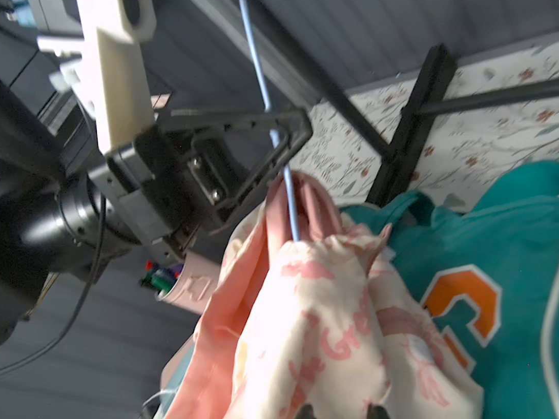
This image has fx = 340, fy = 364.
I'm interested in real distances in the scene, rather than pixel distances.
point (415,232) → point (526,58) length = 12.6 inches
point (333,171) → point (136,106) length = 17.5 inches
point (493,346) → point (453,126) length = 14.0 inches
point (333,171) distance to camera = 24.8 inches
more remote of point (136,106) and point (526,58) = Point (526,58)
